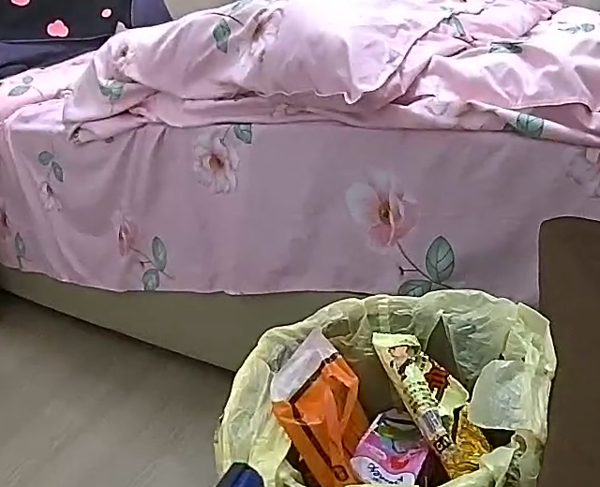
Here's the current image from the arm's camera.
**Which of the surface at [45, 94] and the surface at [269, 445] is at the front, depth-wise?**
The surface at [269, 445].

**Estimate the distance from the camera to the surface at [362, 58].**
Around 27.8 in.

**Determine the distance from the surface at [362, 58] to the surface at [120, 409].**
Around 35.1 in.

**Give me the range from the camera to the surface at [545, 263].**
Around 19.9 in.

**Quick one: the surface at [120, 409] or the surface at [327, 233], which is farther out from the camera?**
The surface at [120, 409].

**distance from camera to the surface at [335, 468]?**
Around 14.1 in.

